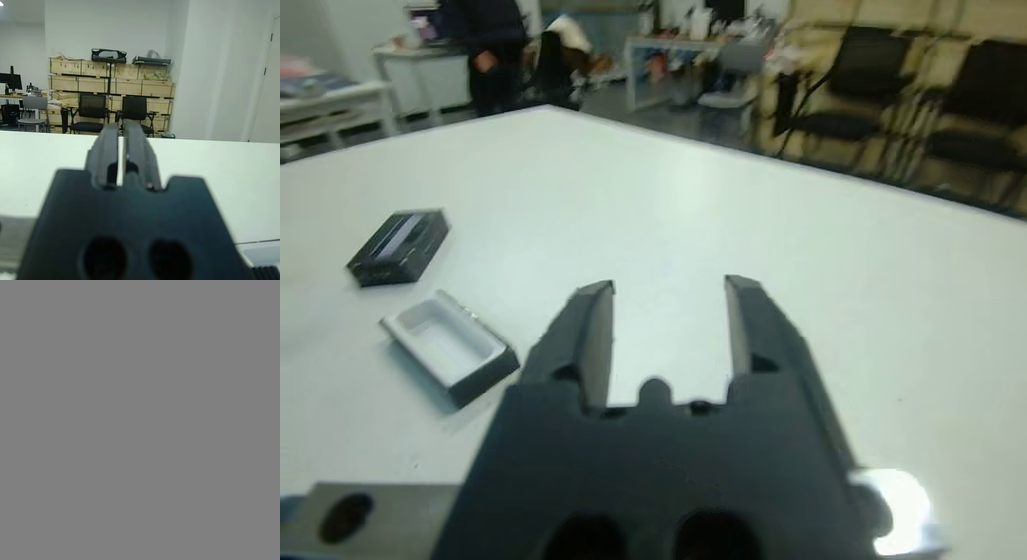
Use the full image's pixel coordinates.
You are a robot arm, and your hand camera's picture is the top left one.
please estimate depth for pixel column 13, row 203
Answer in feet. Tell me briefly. Close to 0.8 ft.
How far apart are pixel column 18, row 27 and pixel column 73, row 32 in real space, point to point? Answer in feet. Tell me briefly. About 5.2 ft apart.
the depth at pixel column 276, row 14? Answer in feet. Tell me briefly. Roughly 9.3 ft from the viewpoint.
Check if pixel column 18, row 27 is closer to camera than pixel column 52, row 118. no
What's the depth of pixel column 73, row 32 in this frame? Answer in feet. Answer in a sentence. The depth is 10.1 ft.
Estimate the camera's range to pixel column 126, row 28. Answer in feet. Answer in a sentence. It's about 10.6 ft away.
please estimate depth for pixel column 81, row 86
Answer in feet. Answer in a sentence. I'd say 10.1 ft.
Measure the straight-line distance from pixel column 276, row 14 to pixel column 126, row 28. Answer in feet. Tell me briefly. Just about 7.9 ft.
